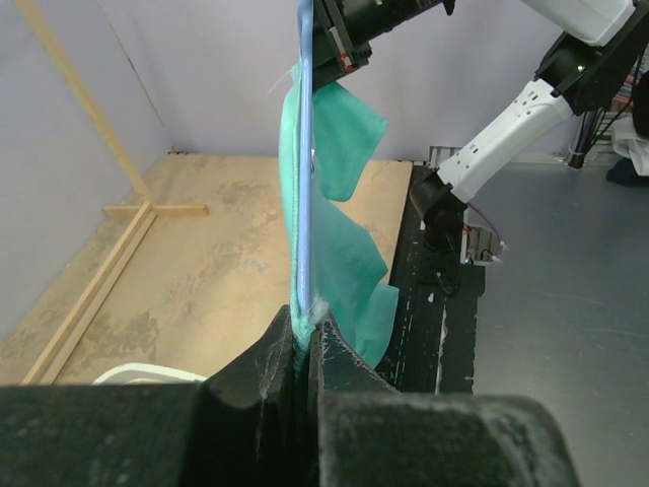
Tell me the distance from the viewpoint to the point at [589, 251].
approximately 67.8 centimetres

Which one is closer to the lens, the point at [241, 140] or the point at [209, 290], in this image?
the point at [209, 290]

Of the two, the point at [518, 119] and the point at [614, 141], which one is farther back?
the point at [614, 141]

